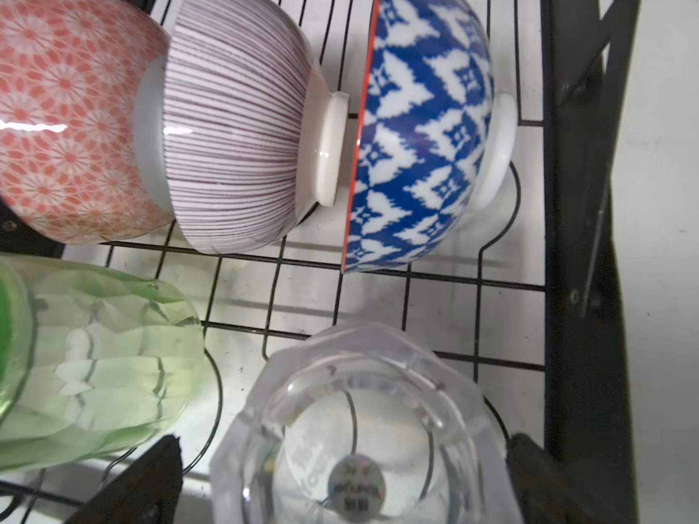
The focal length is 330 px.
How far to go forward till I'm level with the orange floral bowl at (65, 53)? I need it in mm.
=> 77 millimeters
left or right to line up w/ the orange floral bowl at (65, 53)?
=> left
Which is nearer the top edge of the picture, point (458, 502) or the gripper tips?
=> the gripper tips
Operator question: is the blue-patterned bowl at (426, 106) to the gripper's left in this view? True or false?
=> false
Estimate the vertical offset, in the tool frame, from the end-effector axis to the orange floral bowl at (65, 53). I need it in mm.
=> up: 98 millimeters
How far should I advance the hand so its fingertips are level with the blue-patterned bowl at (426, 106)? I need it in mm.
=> 41 millimeters
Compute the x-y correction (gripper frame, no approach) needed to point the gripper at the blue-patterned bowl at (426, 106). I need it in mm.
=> right: 25 millimeters; up: 83 millimeters
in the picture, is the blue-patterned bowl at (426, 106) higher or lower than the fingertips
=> higher
